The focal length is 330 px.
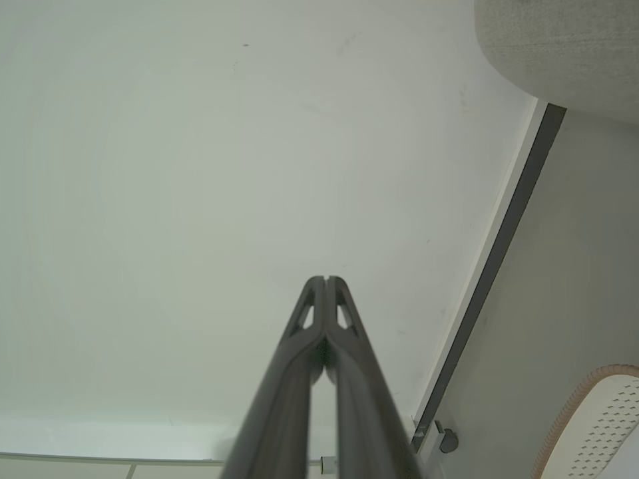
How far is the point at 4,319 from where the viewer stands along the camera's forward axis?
2.462 ft

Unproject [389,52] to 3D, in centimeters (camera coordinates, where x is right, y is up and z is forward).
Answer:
(11.4, 30.6, 55.1)

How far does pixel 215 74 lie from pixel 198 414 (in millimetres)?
916

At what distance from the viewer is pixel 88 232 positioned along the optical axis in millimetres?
666

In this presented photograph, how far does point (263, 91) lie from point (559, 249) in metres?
0.609

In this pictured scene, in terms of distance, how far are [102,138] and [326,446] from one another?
97.9 cm

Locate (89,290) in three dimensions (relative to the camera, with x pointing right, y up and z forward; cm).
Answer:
(-51.6, -11.4, 72.9)

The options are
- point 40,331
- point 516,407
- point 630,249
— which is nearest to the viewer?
point 630,249

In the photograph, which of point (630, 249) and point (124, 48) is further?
point (124, 48)

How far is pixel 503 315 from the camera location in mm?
732

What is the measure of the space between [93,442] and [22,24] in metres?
1.138

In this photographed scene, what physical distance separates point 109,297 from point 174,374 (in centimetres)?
28.2

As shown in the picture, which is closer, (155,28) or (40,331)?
(155,28)

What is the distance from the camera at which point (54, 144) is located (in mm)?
587

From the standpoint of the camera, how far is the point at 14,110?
21.88 inches

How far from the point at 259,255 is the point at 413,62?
46.8 cm

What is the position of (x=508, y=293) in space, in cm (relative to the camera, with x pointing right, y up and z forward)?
(43.4, -12.4, 72.1)

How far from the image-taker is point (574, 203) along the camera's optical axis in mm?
565

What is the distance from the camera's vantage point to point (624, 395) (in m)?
0.358

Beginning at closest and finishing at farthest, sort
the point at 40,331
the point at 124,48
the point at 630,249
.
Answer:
the point at 630,249 < the point at 124,48 < the point at 40,331

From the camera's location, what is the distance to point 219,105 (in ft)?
1.895

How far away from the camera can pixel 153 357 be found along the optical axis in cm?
83.5

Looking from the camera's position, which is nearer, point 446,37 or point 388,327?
point 446,37
